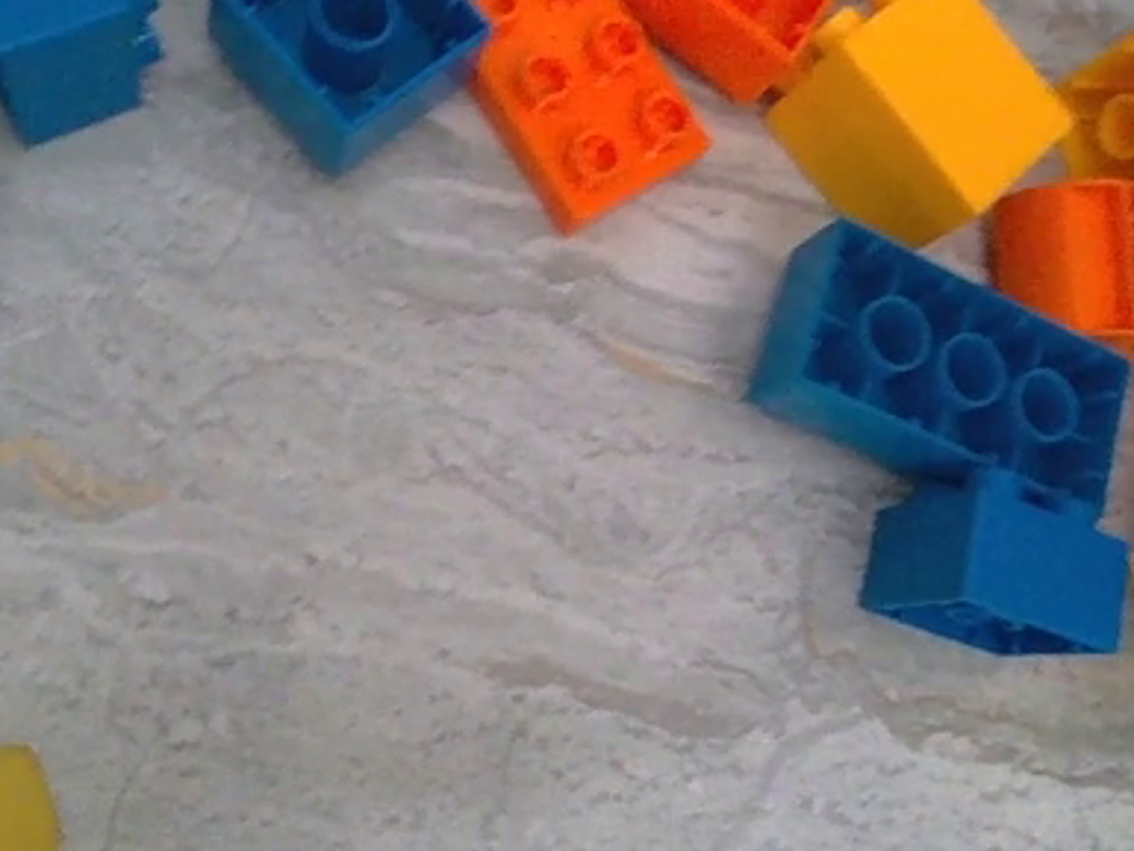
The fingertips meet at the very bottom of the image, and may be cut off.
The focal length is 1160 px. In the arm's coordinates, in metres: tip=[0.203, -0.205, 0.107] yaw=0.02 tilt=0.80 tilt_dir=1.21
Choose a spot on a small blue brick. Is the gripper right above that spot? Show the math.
Small blue brick: at (997, 563)
Going straight down, the gripper lands at: (412, 764)
Error right in the picture: about 0.086 m
Error up in the picture: about 0.030 m
Picture right, in the arm's axes = (cos(yaw), sin(yaw)) = (cos(0.02), sin(0.02)) = (1.000, 0.020)
Picture up, in the arm's axes = (-sin(yaw), cos(yaw)) = (-0.020, 1.000)
Move = error right * picture right + error up * picture up = 0.086 * (1.000, 0.020) + 0.030 * (-0.020, 1.000) = (0.085, 0.032) m
Goal = tip + move = (0.203, -0.205) + (0.085, 0.032) = (0.288, -0.173) m
Length of the move = sqrt(0.085^2 + 0.032^2) = 0.091 m
Lined up (within 0.02 m)? 0.091 >= 0.02, so no
